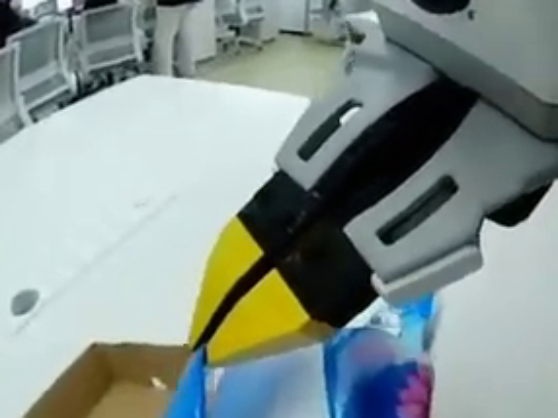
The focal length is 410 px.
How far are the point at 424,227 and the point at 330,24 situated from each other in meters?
5.097

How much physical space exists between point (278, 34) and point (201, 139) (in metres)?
4.670

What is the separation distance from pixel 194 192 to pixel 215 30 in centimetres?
396.1

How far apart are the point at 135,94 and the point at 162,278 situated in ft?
2.296

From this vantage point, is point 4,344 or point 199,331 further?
point 4,344

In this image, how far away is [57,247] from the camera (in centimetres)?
49.7

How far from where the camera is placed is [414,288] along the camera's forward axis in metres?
0.104

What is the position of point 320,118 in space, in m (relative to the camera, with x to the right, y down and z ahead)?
(0.013, -0.030, 0.135)

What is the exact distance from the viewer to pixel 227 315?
0.134 m

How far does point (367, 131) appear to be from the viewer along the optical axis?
0.125 metres

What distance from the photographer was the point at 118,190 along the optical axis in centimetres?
60.2

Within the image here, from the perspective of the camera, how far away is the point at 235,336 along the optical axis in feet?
0.406

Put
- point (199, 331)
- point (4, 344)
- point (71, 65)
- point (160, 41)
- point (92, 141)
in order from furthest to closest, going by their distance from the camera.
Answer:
point (160, 41) → point (71, 65) → point (92, 141) → point (4, 344) → point (199, 331)

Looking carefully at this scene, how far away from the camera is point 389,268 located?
0.105 meters

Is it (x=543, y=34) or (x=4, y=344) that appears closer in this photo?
(x=543, y=34)

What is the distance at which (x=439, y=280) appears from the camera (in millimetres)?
102

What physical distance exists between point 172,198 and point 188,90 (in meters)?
0.489

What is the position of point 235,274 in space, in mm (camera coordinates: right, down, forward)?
(-14, 20, 130)

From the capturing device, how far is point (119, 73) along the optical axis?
3053 mm

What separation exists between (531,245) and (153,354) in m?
0.463

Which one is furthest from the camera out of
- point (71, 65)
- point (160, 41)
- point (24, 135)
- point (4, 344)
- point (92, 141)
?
point (160, 41)

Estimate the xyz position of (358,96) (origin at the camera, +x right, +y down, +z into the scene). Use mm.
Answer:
(25, -37, 129)

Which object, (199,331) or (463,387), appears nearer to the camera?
(199,331)
